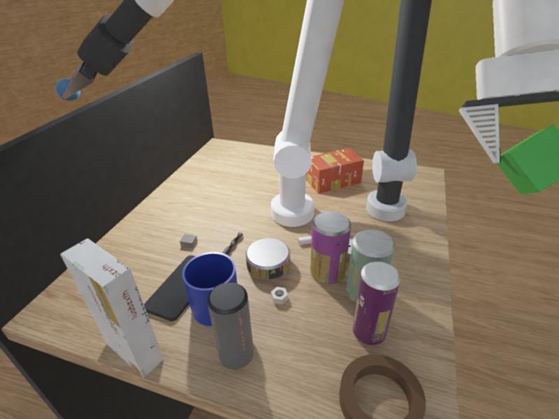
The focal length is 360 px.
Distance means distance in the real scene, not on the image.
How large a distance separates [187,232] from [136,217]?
0.469 feet

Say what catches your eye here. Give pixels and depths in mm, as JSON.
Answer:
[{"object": "nut", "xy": [279, 299], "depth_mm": 619}, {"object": "can", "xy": [330, 246], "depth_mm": 604}]

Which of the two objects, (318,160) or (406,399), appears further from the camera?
(318,160)

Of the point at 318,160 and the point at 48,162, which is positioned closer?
the point at 48,162

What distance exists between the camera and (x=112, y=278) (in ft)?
1.38

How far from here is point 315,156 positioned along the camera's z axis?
91.7 centimetres

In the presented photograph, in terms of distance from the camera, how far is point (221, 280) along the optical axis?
64.4 cm

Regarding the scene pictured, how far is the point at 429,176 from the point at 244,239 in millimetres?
529

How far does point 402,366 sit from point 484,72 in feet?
1.26

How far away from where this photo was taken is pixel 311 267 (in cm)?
66.3

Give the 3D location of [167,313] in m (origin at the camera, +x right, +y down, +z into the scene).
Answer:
(-0.188, 0.174, 0.607)

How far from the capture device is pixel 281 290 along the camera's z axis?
2.084 feet

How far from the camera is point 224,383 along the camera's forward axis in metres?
0.52

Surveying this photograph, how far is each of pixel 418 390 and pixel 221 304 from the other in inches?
11.21

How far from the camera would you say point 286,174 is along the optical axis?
72.5 cm

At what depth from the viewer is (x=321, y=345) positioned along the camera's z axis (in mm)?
561

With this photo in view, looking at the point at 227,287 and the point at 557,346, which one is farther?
the point at 557,346

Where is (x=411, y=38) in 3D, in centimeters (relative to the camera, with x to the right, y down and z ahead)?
(23.0, -29.7, 62.7)
